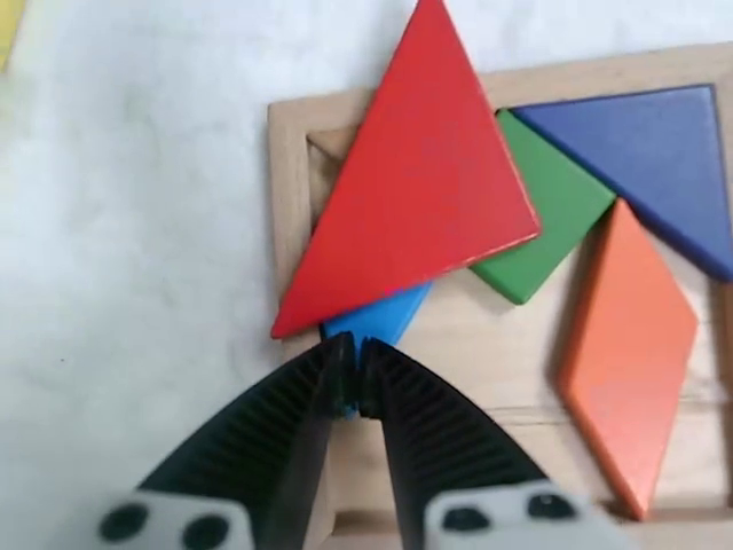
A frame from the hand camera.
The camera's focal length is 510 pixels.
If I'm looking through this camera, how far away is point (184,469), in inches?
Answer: 3.4 inches
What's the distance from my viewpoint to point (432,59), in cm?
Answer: 12.9 centimeters
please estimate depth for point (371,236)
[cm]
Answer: 12.6 centimeters
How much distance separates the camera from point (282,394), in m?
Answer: 0.105 meters
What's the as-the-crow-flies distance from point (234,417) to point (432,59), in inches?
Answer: 3.8 inches
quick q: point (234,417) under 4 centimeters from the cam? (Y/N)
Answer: N
